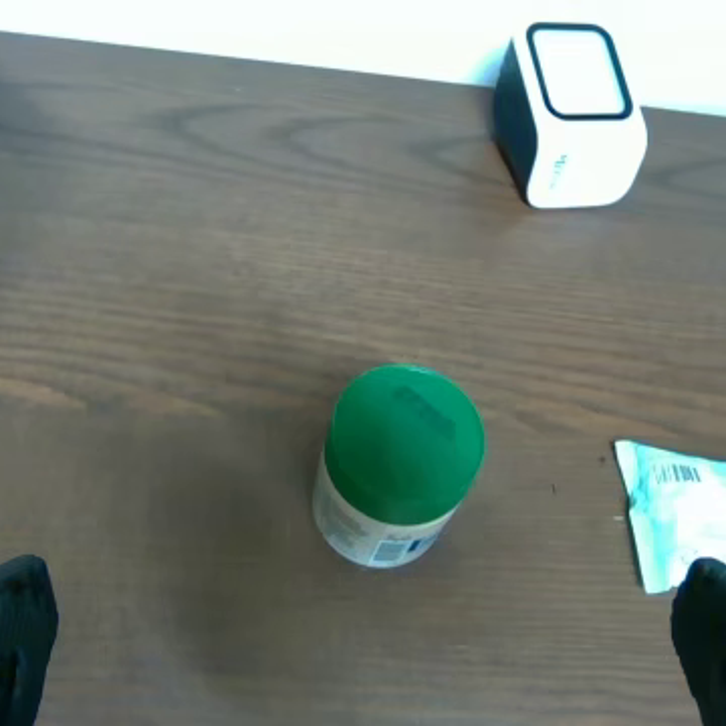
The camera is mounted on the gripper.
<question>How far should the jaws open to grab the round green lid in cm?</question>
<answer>Around 6.3 cm</answer>
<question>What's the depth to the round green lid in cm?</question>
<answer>Around 27.0 cm</answer>
